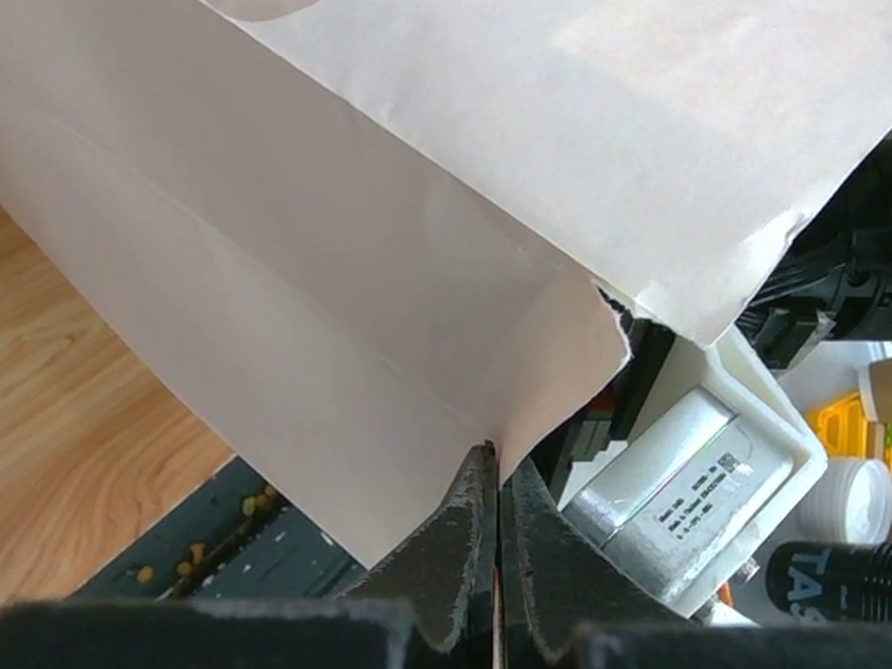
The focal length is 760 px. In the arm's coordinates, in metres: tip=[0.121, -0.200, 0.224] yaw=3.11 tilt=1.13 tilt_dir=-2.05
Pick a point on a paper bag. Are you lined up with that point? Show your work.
Paper bag: pixel (337, 148)
Where the gripper would land if lowered straight down: (415, 451)
Gap right in the picture: about -0.033 m
Gap up in the picture: about 0.056 m
Picture right, in the arm's axes = (cos(yaw), sin(yaw)) = (cos(3.11), sin(3.11)) = (-1.000, 0.032)
Picture up, in the arm's axes = (-sin(yaw), cos(yaw)) = (-0.032, -1.000)
Move = gap right * picture right + gap up * picture up = -0.033 * (-1.000, 0.032) + 0.056 * (-0.032, -1.000) = (0.031, -0.057) m
Target = tip + move = (0.121, -0.200) + (0.031, -0.057) = (0.152, -0.257) m
Length of the move = sqrt(0.031^2 + (-0.057)^2) = 0.065 m
Lined up (within 0.02 m)? 0.065 >= 0.02, so no
